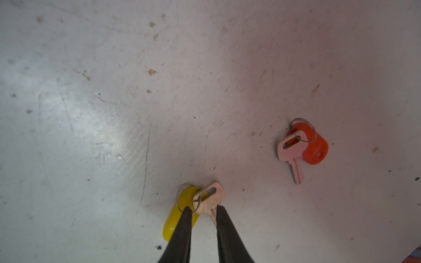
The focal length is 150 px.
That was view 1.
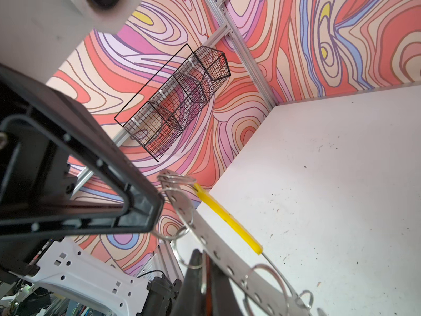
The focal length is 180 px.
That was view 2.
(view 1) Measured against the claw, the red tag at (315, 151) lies right.
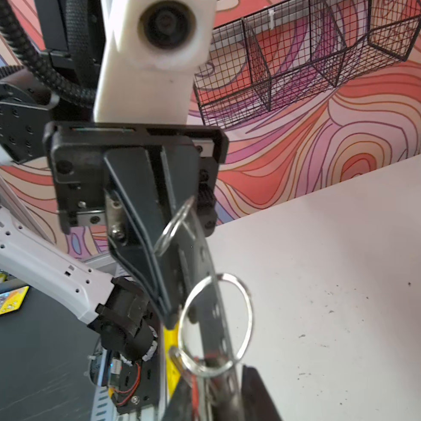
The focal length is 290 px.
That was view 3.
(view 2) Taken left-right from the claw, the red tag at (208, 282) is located three millimetres right.
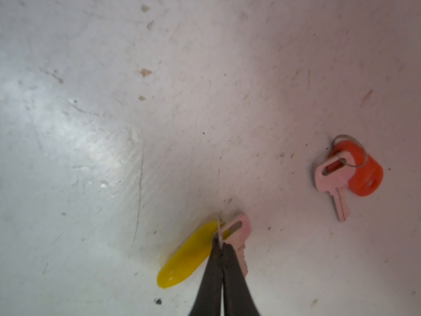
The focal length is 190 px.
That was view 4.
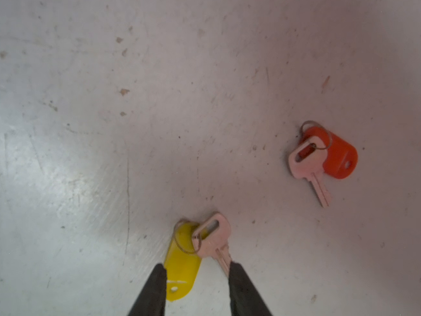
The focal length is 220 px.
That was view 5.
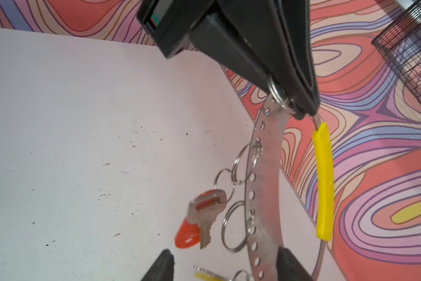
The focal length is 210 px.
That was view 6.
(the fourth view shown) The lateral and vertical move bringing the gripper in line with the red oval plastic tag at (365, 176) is ninety-three millimetres right and twenty-one millimetres up.
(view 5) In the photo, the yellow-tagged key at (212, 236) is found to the right of the gripper.
